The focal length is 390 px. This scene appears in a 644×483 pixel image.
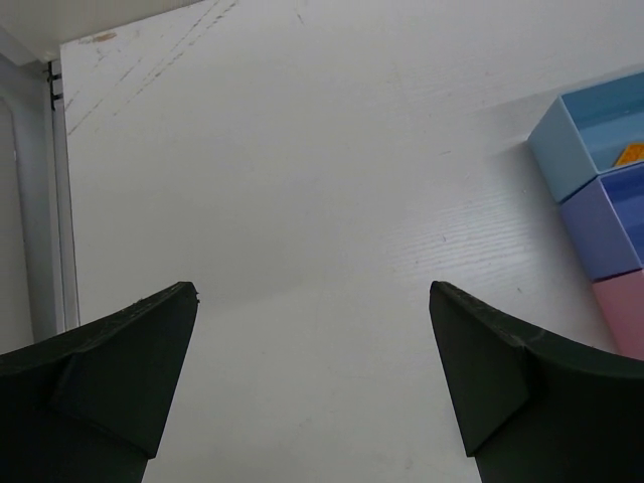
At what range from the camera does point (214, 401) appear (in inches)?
14.11

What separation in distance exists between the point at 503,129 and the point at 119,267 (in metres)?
0.41

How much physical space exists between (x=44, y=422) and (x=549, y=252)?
0.38 m

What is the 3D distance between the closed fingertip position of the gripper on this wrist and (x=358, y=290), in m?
0.22

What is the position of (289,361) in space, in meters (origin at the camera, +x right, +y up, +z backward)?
(-0.033, -0.105, -0.359)

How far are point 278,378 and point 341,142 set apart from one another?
0.24 meters

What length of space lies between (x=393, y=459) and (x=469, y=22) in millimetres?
441

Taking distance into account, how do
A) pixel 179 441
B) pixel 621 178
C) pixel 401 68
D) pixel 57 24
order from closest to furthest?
pixel 621 178 < pixel 179 441 < pixel 401 68 < pixel 57 24

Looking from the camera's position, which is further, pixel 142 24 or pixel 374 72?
pixel 142 24

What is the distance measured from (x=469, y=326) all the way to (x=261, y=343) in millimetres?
284

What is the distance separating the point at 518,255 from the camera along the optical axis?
0.36 metres

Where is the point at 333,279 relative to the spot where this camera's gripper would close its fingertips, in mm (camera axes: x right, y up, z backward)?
(14, -14, -222)

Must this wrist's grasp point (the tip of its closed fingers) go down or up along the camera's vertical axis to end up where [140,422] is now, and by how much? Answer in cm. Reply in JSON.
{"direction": "down", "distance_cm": 3.2}

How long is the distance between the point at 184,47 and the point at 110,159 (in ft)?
0.51

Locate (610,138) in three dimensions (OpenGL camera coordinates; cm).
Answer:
(27.0, 10.3, -36.8)

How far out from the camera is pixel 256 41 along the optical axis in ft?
1.47

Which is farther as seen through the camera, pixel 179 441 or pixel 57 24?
pixel 57 24

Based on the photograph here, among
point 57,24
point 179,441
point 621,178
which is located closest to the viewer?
point 621,178

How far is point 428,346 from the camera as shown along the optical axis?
0.35 m

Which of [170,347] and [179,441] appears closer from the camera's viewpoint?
[170,347]

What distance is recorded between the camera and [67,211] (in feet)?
1.43

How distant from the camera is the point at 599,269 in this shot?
0.32 meters

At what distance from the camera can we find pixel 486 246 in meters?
0.36

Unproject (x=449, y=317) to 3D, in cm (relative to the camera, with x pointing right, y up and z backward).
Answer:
(4.0, -2.3, -12.7)

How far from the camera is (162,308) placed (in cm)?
12.3

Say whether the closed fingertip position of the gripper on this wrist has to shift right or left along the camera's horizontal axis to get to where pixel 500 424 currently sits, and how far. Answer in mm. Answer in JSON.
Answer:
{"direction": "right", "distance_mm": 46}

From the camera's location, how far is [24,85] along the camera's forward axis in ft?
1.75
